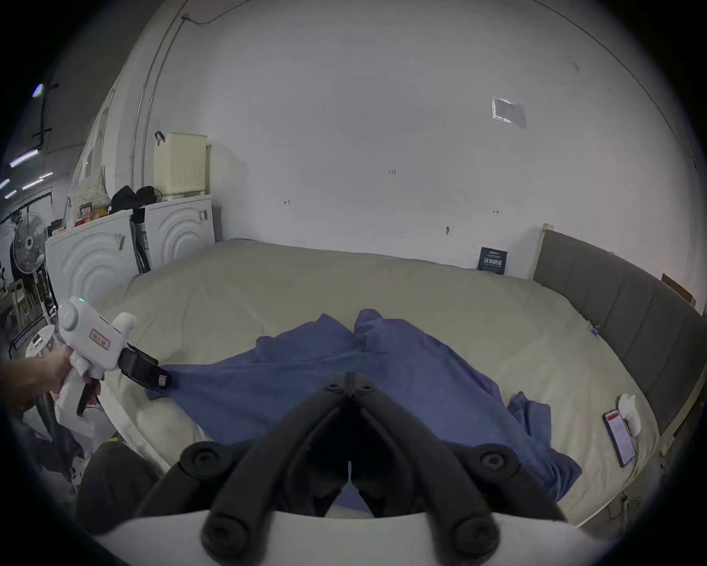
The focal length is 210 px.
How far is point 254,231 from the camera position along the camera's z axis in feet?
4.408

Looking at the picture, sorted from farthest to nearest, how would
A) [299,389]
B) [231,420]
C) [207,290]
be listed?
1. [207,290]
2. [299,389]
3. [231,420]

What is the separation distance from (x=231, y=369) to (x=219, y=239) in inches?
59.84

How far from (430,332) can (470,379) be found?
0.568 feet

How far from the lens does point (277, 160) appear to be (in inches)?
44.13

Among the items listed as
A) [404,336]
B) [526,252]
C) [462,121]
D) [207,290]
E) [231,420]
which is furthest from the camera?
[526,252]

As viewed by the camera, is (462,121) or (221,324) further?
(462,121)

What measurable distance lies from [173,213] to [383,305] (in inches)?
51.42

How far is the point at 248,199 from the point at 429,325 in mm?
1384

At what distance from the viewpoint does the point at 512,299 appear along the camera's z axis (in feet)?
2.165

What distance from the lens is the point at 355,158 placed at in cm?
102.6

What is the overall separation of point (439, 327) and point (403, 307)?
0.412 feet

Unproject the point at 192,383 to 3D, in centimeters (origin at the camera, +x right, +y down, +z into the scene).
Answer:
(-28.2, 17.4, 26.7)

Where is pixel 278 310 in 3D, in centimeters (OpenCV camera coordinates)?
(-20.0, 7.2, 53.0)

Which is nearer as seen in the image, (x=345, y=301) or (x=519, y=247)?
(x=345, y=301)

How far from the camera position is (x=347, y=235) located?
1.197 m

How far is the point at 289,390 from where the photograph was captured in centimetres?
29.6

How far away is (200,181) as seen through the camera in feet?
3.833

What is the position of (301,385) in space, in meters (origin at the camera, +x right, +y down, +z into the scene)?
(-0.084, 0.165, 0.307)

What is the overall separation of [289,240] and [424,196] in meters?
0.867

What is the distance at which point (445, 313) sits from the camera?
1.871 feet

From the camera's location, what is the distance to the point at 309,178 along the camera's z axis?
1124 millimetres

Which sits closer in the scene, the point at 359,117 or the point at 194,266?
the point at 194,266
